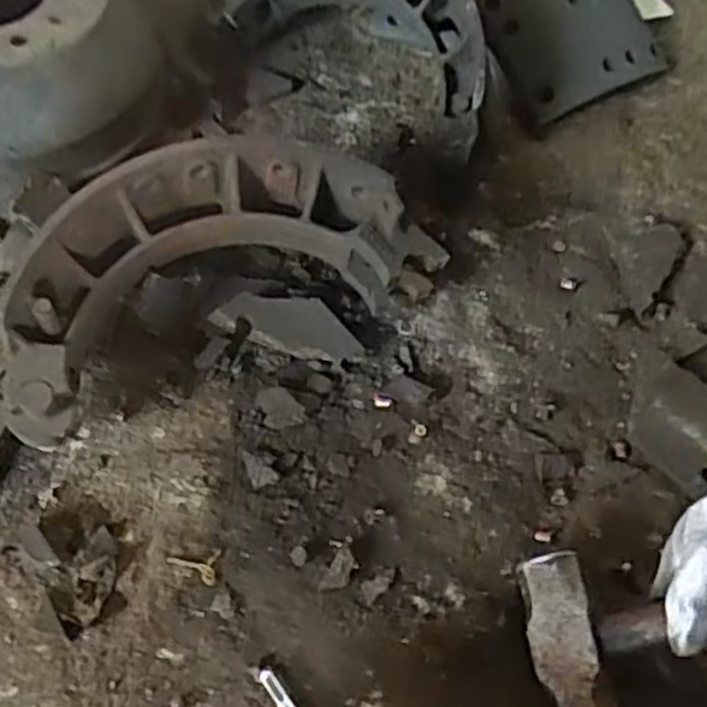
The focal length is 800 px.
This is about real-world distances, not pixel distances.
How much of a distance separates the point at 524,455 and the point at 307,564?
0.200 meters

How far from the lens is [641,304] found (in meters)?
0.752

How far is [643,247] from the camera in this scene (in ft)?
2.572

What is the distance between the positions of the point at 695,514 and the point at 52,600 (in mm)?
434

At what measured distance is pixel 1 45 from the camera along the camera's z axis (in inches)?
28.11

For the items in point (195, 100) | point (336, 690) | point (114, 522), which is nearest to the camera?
point (336, 690)

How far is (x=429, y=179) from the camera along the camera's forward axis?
32.43 inches

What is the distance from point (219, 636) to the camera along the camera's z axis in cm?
54.3

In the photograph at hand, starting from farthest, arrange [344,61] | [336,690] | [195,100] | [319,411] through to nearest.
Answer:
[344,61], [195,100], [319,411], [336,690]

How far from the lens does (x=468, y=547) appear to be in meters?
0.600

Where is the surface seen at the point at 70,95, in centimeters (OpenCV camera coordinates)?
(-25.4, -22.9, 71.6)

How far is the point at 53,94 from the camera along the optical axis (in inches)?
28.09

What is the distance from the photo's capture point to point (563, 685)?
1.675 feet

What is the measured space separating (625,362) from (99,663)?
50.2 cm

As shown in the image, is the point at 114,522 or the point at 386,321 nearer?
the point at 114,522

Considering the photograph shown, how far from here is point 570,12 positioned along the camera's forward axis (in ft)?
2.974

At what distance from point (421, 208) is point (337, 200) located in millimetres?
120

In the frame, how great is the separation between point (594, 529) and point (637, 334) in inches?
8.11

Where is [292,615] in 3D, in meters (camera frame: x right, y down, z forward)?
(-0.043, 0.188, 0.556)

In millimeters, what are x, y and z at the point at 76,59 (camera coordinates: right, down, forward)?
(-248, -261, 718)

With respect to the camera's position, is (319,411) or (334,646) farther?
(319,411)

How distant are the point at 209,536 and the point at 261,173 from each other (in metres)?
0.309

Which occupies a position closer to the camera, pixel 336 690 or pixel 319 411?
pixel 336 690
